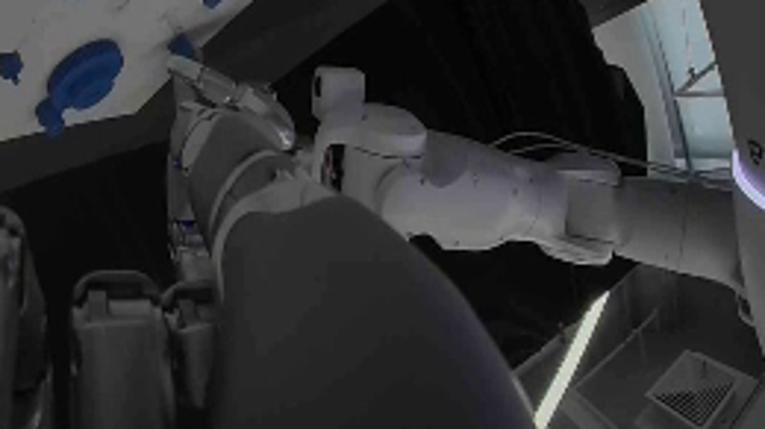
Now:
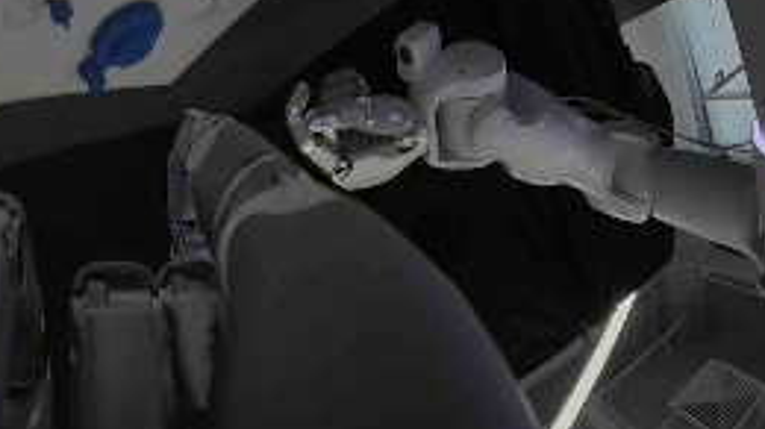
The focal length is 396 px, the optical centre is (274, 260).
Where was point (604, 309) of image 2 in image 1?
[579, 309]
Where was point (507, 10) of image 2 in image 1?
[479, 16]
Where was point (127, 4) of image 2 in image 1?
[84, 45]
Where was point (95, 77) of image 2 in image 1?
[53, 119]
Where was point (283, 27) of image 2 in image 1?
[251, 50]
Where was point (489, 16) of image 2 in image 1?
[461, 23]
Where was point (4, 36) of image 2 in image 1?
out of view
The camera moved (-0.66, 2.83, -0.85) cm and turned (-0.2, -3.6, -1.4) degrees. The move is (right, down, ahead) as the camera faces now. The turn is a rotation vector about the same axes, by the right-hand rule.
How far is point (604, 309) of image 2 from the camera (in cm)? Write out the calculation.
Match in image 1: (579, 309)
Lens distortion: too large to triangulate
Depth ≈ 115.4 cm
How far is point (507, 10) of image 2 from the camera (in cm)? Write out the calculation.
Match in image 1: (479, 16)
Lens distortion: too large to triangulate
Depth ≈ 108.4 cm
